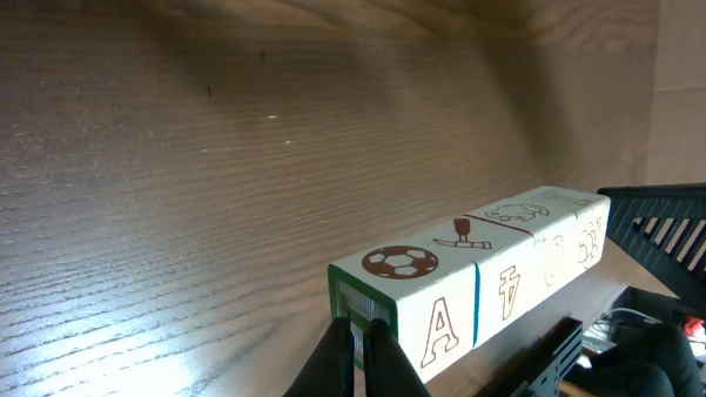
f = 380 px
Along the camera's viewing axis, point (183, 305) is twenty-one centimetres out.
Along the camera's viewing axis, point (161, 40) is nineteen centimetres out.
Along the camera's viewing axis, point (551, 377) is forty-eight centimetres out.
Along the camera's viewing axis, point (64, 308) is seventeen centimetres out.
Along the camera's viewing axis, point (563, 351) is fifty-one centimetres out.
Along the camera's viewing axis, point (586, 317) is sixty-two centimetres out.
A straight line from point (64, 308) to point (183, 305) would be five centimetres long.
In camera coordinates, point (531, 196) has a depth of sixteen centimetres.
